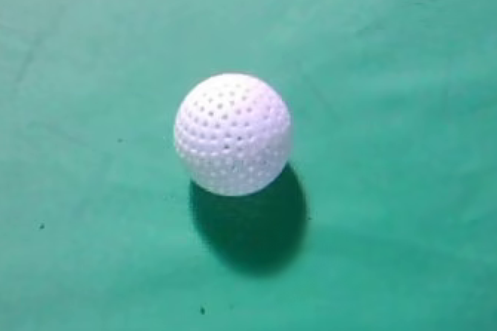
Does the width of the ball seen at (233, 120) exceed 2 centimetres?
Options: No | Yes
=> Yes
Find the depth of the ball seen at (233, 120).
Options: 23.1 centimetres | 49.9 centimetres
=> 23.1 centimetres
